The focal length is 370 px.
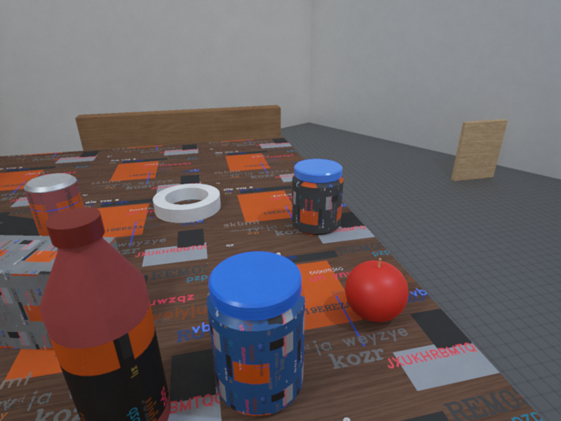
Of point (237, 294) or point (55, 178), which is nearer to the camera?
point (237, 294)

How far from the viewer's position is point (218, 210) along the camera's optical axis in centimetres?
65.3

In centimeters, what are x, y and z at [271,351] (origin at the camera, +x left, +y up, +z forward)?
(0.6, -10.3, 26.9)

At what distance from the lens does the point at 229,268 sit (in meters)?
0.292

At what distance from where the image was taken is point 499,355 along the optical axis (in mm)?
1301

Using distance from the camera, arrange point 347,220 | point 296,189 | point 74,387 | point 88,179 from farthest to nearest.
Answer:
1. point 88,179
2. point 347,220
3. point 296,189
4. point 74,387

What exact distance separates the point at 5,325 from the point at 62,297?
0.201 metres

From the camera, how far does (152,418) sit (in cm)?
27.9

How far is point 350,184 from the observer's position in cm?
275.8

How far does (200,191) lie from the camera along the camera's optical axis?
687mm

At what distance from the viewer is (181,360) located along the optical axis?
0.356 m

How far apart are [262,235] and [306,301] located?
0.167 m

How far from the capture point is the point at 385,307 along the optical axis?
0.369m

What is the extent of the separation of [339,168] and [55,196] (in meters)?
0.369

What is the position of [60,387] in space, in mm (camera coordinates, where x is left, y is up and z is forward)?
(197, -159, 329)

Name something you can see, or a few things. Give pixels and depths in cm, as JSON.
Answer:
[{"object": "jar", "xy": [317, 196], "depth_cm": 53.7}, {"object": "bottle", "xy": [102, 324], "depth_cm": 22.5}]

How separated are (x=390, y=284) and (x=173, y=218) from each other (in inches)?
14.97

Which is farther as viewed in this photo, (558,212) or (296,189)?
(558,212)
